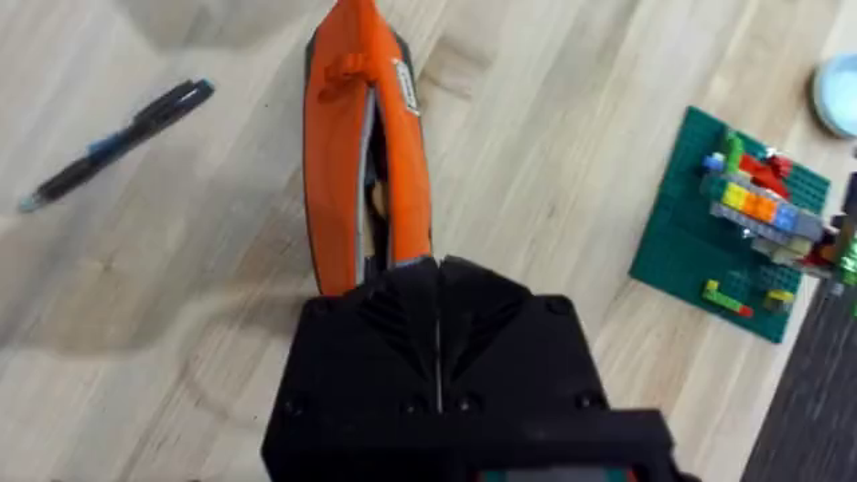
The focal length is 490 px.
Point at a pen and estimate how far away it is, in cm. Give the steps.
Location: (189, 94)
Edges: (19, 209), (208, 82)
Size in pixels = sqrt((208 - 19)**2 + (209 - 82)**2) = 228 px
Real size ~ 14.7 cm
Distance = focal length * real size / size in pixels = 490 * 14.7 / 228 = 31.6 cm
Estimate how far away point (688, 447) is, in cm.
41.6
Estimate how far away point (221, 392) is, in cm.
34.2
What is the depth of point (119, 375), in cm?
32.9
